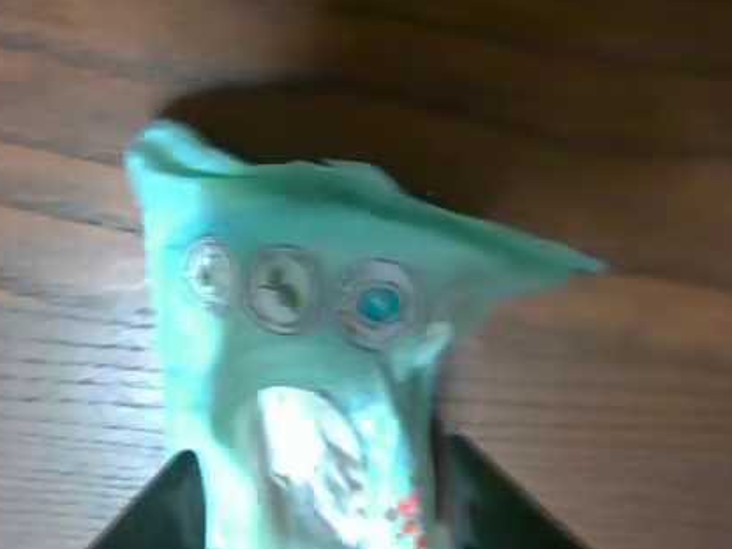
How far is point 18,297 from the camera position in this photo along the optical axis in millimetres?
123

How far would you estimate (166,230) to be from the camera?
9.7 centimetres

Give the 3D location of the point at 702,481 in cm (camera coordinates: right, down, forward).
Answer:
(8.6, 5.3, 15.4)

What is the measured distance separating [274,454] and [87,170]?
0.230ft

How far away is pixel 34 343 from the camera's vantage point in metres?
0.127

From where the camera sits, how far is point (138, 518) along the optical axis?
68 mm

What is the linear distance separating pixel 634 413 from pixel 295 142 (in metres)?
0.104

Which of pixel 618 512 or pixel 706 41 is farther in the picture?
pixel 618 512

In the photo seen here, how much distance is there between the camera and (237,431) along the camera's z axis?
0.097 meters

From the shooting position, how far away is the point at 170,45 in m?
0.109

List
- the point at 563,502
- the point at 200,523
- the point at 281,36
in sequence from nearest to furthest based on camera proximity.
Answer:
the point at 200,523 → the point at 281,36 → the point at 563,502

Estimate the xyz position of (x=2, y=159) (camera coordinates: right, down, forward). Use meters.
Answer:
(-0.076, -0.024, 0.113)

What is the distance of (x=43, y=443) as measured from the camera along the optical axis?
0.136m

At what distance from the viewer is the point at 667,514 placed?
0.157 meters

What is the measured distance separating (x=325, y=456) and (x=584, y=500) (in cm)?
9.0

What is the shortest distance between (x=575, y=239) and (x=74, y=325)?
0.114 m

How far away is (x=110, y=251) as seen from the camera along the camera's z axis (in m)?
0.121

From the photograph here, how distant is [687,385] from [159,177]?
12.9cm

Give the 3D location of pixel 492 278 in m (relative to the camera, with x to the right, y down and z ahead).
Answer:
(0.020, 0.001, 0.094)

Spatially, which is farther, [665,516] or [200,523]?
[665,516]

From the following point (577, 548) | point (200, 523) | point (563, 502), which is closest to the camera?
point (577, 548)

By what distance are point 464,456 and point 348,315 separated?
27mm

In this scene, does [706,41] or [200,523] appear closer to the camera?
[200,523]
